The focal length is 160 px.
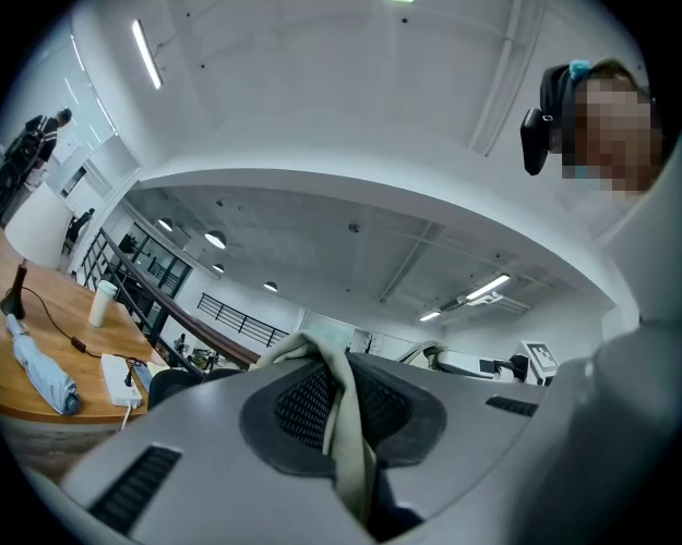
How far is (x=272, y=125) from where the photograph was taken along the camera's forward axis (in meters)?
1.653

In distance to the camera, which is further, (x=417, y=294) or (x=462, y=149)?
(x=417, y=294)

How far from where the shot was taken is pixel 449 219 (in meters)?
0.987

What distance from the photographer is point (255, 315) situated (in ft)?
19.324

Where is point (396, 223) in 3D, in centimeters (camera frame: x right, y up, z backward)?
(100.5, 88.0, -282.0)

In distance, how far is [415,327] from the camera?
5.701m

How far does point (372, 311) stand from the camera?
231.30 inches

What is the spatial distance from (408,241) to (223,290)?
7.202 m

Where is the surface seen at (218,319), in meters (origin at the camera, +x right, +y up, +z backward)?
(-4.990, -1.948, -5.680)

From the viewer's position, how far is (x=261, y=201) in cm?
312.0

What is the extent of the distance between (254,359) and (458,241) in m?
3.362

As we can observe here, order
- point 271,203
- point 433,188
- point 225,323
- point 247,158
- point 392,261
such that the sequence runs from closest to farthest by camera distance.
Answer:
point 433,188 < point 247,158 < point 271,203 < point 392,261 < point 225,323

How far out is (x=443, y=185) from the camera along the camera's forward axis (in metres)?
0.990

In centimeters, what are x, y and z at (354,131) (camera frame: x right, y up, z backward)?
(13.9, 150.3, -142.2)

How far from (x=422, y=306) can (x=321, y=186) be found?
5298mm

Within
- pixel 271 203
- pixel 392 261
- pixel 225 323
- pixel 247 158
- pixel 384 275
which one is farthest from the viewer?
pixel 225 323

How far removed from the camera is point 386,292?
199.05 inches

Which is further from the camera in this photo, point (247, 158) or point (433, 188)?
point (247, 158)

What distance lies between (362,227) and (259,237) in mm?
3011

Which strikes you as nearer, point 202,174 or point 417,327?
point 202,174

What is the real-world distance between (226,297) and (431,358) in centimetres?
770.9

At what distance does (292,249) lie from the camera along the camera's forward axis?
4.447 metres

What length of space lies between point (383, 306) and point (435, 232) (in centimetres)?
388.7
